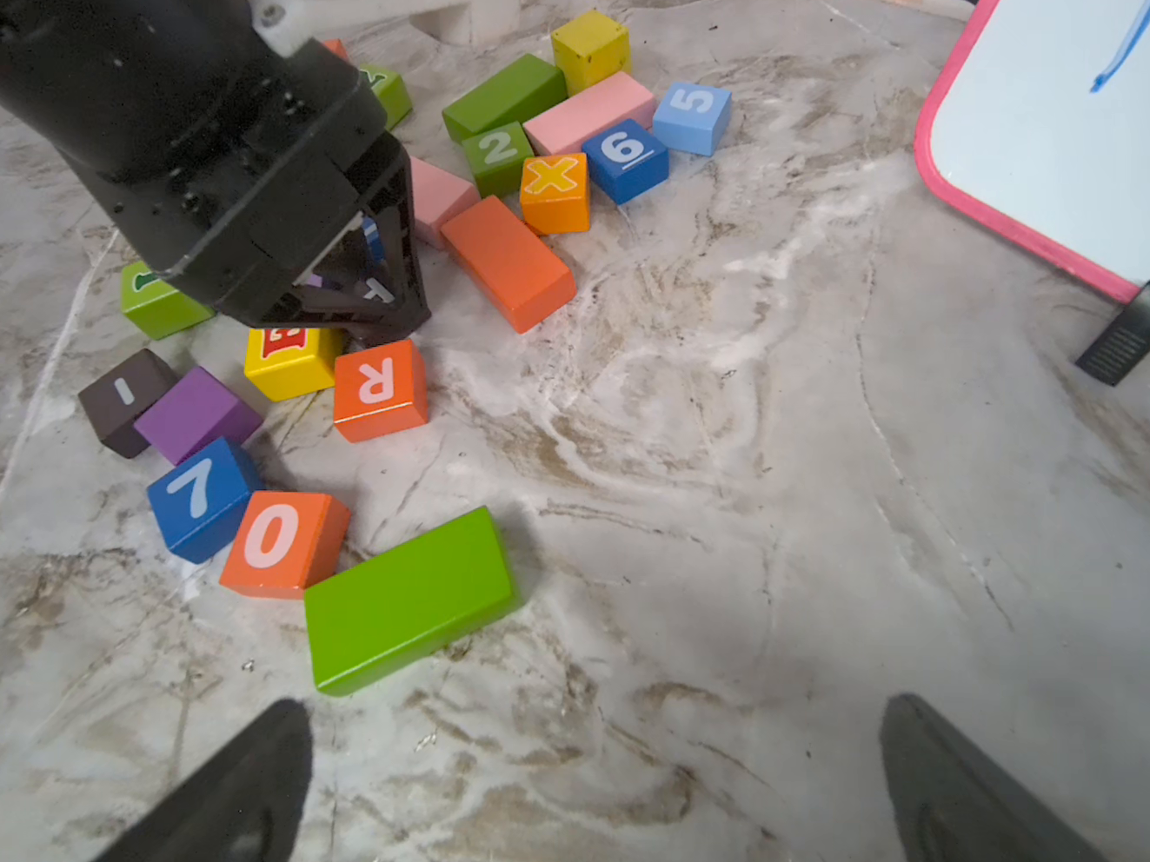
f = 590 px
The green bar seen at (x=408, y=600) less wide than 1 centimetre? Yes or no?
no
